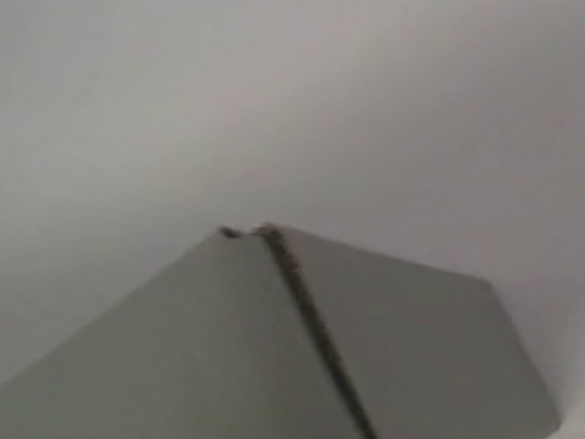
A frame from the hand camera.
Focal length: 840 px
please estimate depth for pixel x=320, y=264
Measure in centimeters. 12.2
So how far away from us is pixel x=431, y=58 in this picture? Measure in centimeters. 21.8
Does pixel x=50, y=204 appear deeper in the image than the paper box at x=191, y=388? yes
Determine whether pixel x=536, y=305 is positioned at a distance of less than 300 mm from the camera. yes
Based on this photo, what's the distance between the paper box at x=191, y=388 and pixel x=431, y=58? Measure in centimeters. 13.2
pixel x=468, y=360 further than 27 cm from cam no
